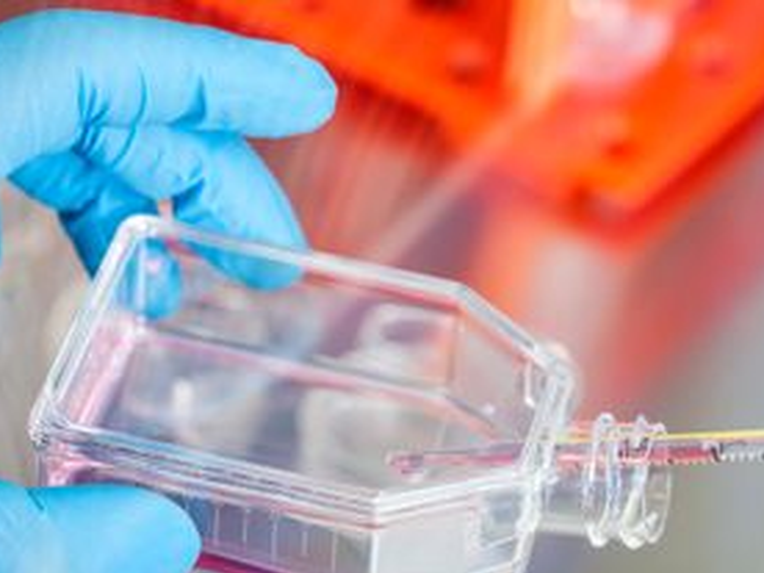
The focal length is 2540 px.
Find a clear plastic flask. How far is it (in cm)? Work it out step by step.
Position in the image: (330, 427)
Endpoints: (65, 350), (662, 521)
Apparent span = √((662 - 65)² + (521 - 350)²) = 621 px
Physical span ≈ 8.6 cm
Distance from the camera = focal length × physical span / apparent span = 2540 × 8.6 / 621 = 35.2 cm
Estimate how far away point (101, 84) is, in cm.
32.9
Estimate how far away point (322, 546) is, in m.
0.325
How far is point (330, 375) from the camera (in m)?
0.366
